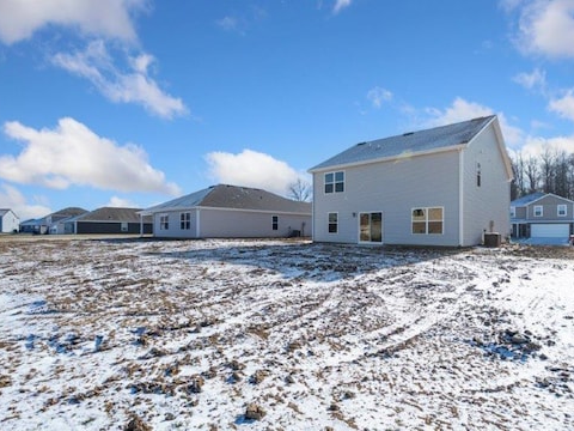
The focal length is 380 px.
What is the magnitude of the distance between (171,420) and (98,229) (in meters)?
55.2

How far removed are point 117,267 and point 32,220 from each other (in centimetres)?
8151

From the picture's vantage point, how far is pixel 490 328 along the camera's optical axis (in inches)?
204

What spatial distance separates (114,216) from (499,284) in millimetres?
53623

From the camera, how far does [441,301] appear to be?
668 centimetres

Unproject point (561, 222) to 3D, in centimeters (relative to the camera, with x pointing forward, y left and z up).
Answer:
(4037, -2985, -72)

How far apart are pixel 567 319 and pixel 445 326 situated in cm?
196

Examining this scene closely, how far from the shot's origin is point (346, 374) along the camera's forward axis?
3875 mm

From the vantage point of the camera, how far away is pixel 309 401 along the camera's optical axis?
10.9ft

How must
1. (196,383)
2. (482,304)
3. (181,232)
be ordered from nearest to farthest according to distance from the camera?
(196,383) → (482,304) → (181,232)

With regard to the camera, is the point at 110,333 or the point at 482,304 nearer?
the point at 110,333

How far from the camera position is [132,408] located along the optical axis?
325 cm

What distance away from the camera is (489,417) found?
9.96 ft

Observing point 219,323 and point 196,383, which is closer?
point 196,383

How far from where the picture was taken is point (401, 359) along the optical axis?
166 inches

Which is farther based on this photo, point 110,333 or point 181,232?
point 181,232

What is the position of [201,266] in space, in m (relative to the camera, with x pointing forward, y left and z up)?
(11.12, 2.46, -1.47)

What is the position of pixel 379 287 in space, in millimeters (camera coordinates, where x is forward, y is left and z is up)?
(7811, -1923, -1497)

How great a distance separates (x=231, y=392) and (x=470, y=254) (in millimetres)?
12445

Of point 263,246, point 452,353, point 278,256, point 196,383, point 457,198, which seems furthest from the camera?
point 263,246

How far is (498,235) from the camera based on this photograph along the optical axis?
16.9 metres

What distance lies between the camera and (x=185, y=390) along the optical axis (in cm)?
355

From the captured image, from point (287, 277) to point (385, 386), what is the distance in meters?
5.59
